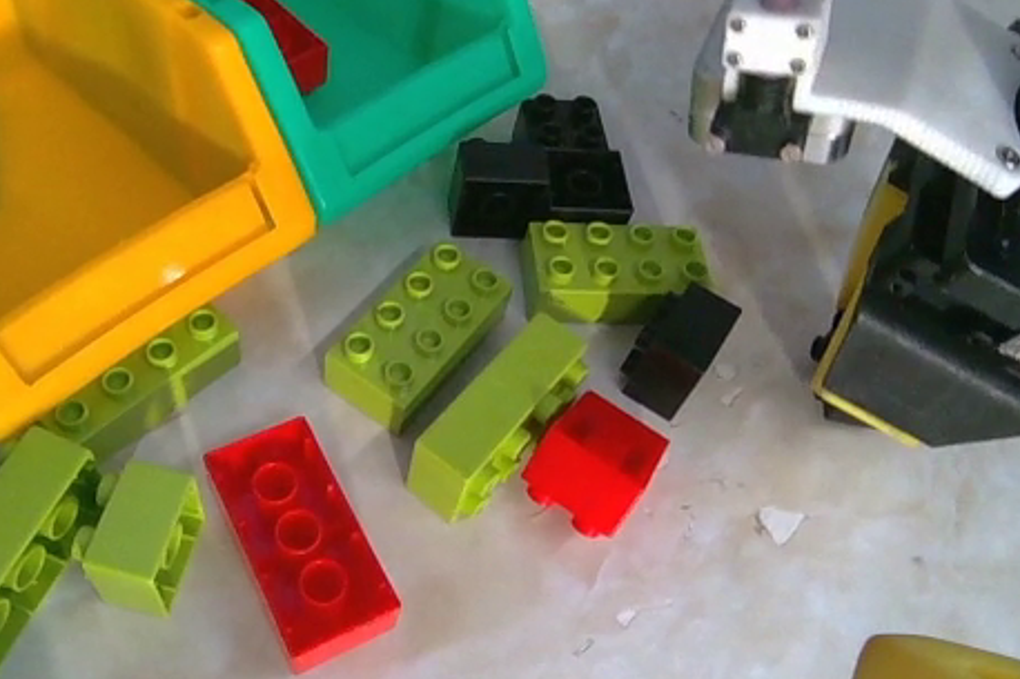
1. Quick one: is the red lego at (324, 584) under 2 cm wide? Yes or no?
no
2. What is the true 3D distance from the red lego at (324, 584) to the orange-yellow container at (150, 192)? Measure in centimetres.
16.8 cm
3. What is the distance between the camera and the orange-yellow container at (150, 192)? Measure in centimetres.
32.6 cm
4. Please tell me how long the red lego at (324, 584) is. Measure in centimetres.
6.5 cm
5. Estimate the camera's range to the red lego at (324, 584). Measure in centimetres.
23.6 cm
